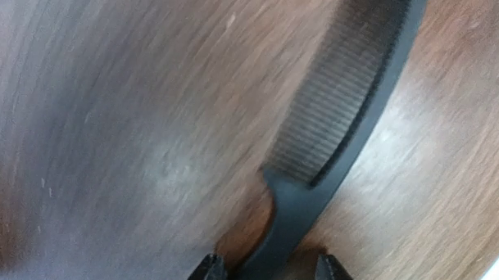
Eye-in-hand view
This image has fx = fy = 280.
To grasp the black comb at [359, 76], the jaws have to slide right.
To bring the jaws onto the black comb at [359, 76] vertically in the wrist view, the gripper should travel seven centimetres up.
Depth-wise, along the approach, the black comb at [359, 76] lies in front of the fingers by two centimetres.
